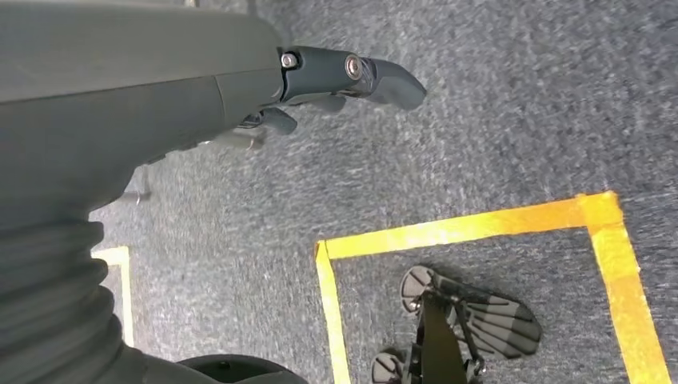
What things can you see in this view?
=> I can see a dark robot arm and hand, a carpeted floor, strips of yellow tape, and a black ribbed foot-like part.
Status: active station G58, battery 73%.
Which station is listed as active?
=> The active station is G58.
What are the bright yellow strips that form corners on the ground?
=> They look like strips of tape stuck down to mark out areas.
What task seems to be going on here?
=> No clear task can be seen, as the robot's hand is just held out above the ground and isn't holding anything.
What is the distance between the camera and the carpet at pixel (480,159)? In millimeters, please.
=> About 484mm
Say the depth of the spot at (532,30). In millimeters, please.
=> About 452mm
